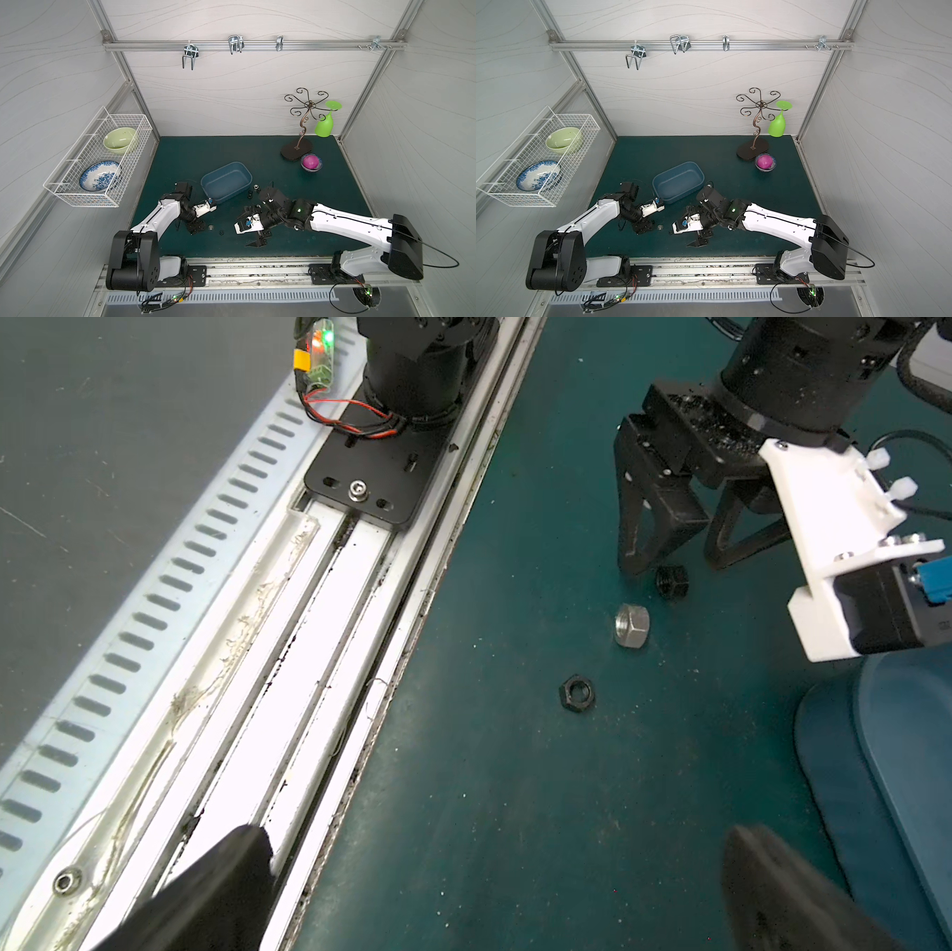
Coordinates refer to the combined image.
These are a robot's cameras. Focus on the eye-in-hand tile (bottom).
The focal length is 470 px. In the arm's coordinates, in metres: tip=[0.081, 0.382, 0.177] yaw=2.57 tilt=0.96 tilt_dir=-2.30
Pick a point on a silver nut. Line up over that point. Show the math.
Silver nut: pixel (631, 625)
Where the gripper would land: (417, 851)
Gap right in the picture: about 0.125 m
Gap up in the picture: about 0.121 m
Picture right, in the arm's axes = (cos(yaw), sin(yaw)) = (cos(2.57), sin(2.57)) = (-0.841, 0.541)
Picture up, in the arm's axes = (-sin(yaw), cos(yaw)) = (-0.541, -0.841)
Move = gap right * picture right + gap up * picture up = 0.125 * (-0.841, 0.541) + 0.121 * (-0.541, -0.841) = (-0.171, -0.034) m
Goal = tip + move = (0.081, 0.382) + (-0.171, -0.034) = (-0.090, 0.348) m
Distance to move = sqrt((-0.171)^2 + (-0.034)^2) = 0.174 m
Lined up before moving (within 0.02 m)? 0.174 >= 0.02, so no
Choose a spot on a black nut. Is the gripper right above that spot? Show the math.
Black nut: pixel (671, 579)
Where the gripper would land: (417, 851)
Gap right in the picture: about 0.164 m
Gap up in the picture: about 0.160 m
Picture right, in the arm's axes = (cos(yaw), sin(yaw)) = (cos(2.57), sin(2.57)) = (-0.841, 0.541)
Picture up, in the arm's axes = (-sin(yaw), cos(yaw)) = (-0.541, -0.841)
Move = gap right * picture right + gap up * picture up = 0.164 * (-0.841, 0.541) + 0.160 * (-0.541, -0.841) = (-0.224, -0.046) m
Goal = tip + move = (0.081, 0.382) + (-0.224, -0.046) = (-0.143, 0.336) m
Distance to move = sqrt((-0.224)^2 + (-0.046)^2) = 0.229 m
Lined up (within 0.02 m)? 0.229 >= 0.02, so no
